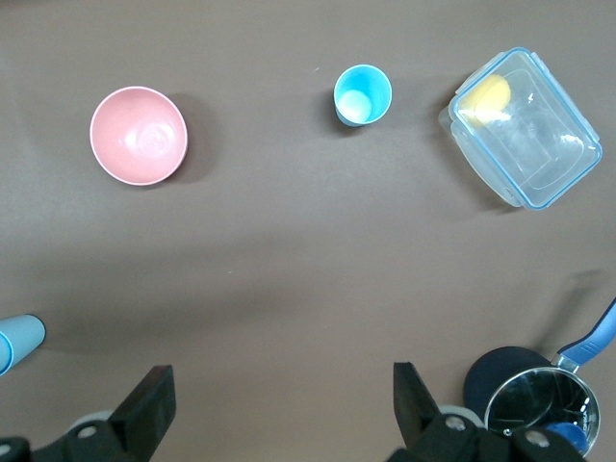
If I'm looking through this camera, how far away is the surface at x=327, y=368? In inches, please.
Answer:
24.1
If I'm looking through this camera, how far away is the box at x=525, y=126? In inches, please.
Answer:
20.9
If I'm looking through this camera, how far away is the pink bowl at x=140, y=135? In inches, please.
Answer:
21.8
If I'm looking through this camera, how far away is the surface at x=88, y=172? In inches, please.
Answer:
22.4
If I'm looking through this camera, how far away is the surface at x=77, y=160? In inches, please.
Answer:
22.3
